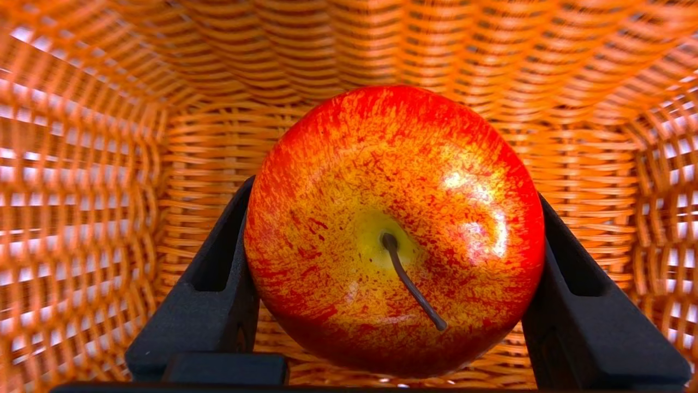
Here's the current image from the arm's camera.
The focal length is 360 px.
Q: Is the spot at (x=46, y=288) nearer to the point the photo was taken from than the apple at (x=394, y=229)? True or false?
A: false
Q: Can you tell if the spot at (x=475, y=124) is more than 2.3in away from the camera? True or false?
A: true
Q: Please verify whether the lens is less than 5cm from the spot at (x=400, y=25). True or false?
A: false
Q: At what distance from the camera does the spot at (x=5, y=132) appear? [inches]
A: ~4.4in
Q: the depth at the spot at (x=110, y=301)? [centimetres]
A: ~15.1cm
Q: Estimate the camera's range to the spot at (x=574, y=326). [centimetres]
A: ~6.9cm
